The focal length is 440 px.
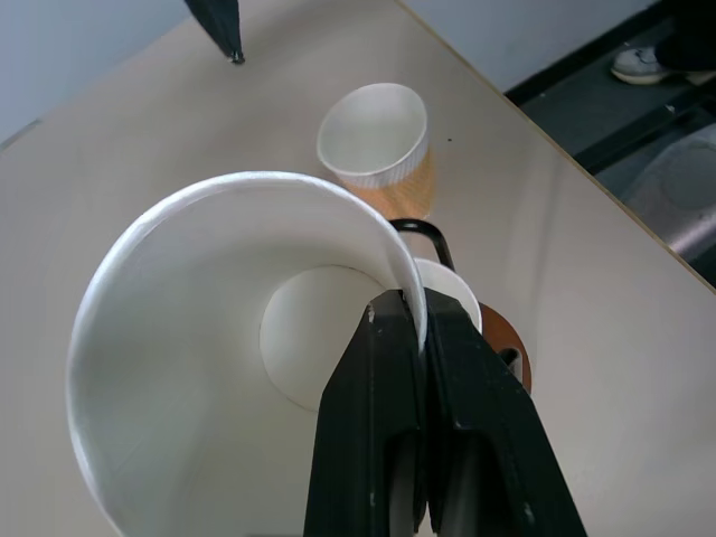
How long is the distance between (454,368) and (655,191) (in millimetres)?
470

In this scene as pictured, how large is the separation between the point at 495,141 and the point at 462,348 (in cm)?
30.7

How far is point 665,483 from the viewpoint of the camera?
0.756 feet

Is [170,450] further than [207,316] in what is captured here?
No

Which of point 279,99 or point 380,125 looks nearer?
point 380,125

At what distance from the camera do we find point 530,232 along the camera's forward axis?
305 millimetres

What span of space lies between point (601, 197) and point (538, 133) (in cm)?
7.0

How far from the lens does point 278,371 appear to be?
0.15 m

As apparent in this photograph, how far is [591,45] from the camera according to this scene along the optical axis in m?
1.04

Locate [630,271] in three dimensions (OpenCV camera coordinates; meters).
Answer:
(0.172, 0.001, 0.276)

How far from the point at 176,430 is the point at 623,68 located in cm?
125.1

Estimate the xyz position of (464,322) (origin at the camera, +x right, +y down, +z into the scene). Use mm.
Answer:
(18, 9, 73)

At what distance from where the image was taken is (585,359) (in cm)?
26.5

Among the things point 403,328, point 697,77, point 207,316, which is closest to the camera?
point 403,328

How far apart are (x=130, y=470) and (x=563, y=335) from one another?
0.26 meters

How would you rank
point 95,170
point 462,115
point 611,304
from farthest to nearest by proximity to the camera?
point 95,170 > point 462,115 > point 611,304

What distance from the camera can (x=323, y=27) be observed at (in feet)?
1.47

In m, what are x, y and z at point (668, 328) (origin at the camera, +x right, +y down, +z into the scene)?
(0.184, 0.035, 0.257)

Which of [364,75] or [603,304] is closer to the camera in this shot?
[603,304]

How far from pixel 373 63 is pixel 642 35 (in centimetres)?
99.6

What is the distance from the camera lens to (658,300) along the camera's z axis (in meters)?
0.27

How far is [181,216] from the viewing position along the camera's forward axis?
0.08m

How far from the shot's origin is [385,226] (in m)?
0.08
